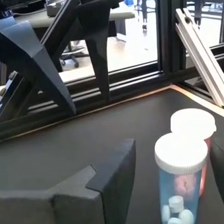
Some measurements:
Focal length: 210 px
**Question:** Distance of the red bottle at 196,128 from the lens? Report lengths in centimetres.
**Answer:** About 11.7 centimetres from the camera.

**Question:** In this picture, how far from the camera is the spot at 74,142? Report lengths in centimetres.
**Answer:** That's 22.7 centimetres.

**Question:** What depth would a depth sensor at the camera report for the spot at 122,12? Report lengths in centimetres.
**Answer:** Its depth is about 61.2 centimetres.

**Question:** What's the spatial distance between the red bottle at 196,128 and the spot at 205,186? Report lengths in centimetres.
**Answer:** I'd say 6.2 centimetres.

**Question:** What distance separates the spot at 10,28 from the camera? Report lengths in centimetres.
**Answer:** Its depth is about 14.1 centimetres.

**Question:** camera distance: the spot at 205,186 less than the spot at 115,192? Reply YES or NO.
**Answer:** NO

